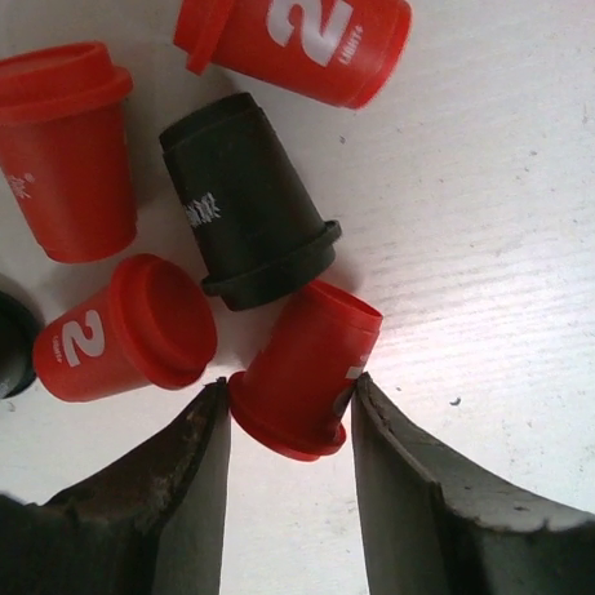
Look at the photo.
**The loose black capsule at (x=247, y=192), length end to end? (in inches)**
1.7 inches

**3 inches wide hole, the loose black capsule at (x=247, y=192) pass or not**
yes

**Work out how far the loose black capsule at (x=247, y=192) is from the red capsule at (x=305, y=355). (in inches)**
1.7 inches

